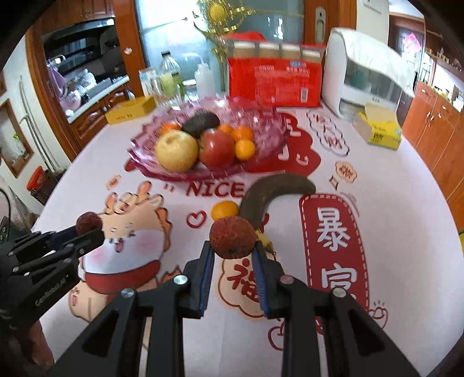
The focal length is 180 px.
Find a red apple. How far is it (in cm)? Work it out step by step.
Position in the image: (216, 144)
Endpoints: (200, 148), (234, 149)
Size in pixels = √((234 − 200)² + (149 − 148)²) = 34 px
True size ≈ 5.3 cm
Distance = focal length × true size / size in pixels = 180 × 5.3 / 34 = 28.1 cm
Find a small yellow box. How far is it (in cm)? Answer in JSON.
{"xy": [128, 110], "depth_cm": 46.9}
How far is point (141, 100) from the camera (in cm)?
48.7
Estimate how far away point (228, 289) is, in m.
0.186
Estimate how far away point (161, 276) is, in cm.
19.7
